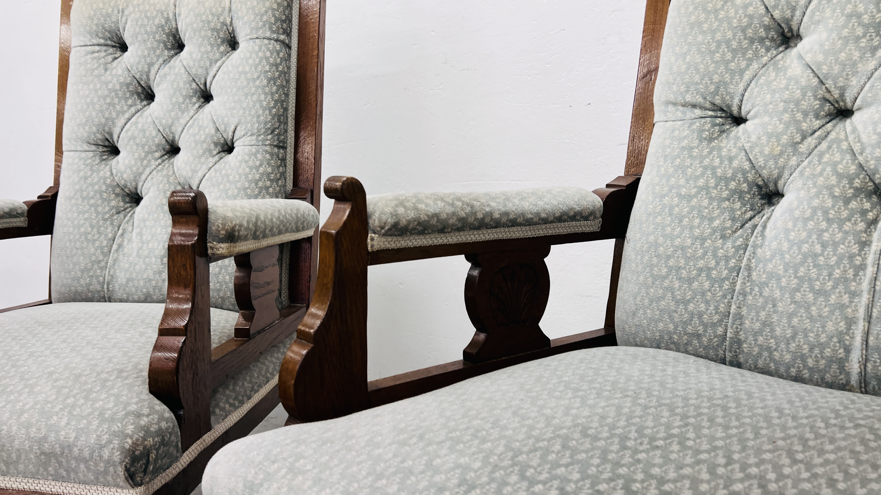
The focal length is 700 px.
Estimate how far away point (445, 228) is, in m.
0.715
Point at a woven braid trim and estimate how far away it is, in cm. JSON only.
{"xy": [480, 234], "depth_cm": 74.8}
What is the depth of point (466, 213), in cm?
72.5
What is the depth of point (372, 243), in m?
0.679
